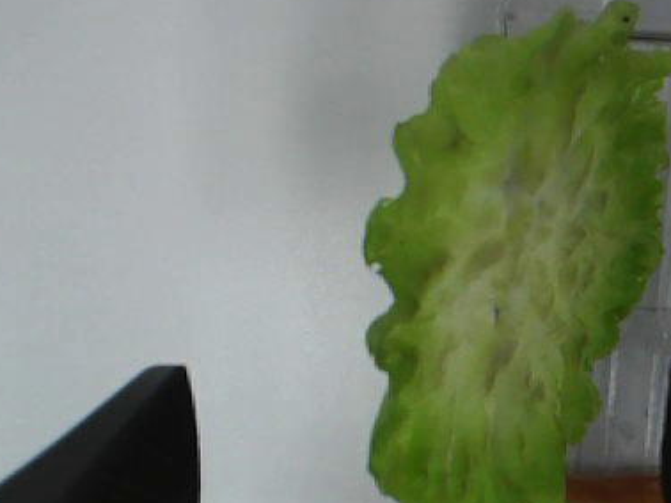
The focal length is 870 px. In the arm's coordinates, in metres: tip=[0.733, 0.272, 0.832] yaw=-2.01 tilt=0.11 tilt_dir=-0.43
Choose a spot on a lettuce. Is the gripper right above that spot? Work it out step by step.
Lettuce: pixel (517, 246)
Where the gripper would land: (422, 357)
Gap right in the image ~ 0.019 m
Gap up in the image ~ 0.008 m
Image right, in the arm's axes = (cos(yaw), sin(yaw)) = (cos(-2.01), sin(-2.01)) = (-0.425, -0.905)
Image up, in the arm's axes = (-sin(yaw), cos(yaw)) = (0.905, -0.425)
Move = gap right * image right + gap up * image up = 0.019 * (-0.425, -0.905) + 0.008 * (0.905, -0.425) = (-0.001, -0.021) m
New position = tip + move = (0.733, 0.272) + (-0.001, -0.021) = (0.732, 0.251) m
Length of the move = sqrt((-0.001)**2 + (-0.021)**2) = 0.021 m
Lined up (within 0.02 m)? 0.021 >= 0.02, so no
